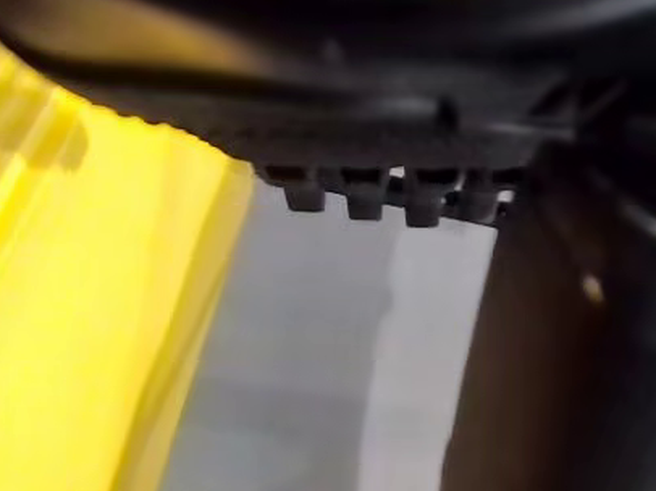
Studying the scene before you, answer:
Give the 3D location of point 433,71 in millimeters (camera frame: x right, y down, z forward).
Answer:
(11, -18, 49)

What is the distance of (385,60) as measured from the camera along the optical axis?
48 mm

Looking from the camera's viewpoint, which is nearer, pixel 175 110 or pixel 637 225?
pixel 637 225

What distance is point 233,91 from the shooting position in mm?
54

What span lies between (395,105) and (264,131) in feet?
0.066

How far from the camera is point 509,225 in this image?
5.9cm

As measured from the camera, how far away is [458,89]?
0.166 feet

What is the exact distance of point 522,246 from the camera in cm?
5.5

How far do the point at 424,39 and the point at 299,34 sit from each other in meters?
0.012

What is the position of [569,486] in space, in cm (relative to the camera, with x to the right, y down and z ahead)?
(2.5, 2.5, 4.7)

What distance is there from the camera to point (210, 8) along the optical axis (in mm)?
48

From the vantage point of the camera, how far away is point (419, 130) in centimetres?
6.0

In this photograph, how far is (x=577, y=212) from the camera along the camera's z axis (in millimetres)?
46

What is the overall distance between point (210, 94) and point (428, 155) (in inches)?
1.24

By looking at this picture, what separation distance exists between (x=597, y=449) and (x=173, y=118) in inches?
2.42

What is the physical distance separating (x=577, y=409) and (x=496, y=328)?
0.016 metres

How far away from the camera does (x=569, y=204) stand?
0.154ft

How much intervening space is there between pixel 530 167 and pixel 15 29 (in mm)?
58

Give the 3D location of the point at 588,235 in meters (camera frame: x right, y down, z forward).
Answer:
(0.025, -0.001, 0.044)

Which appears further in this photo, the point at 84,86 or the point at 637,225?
the point at 84,86
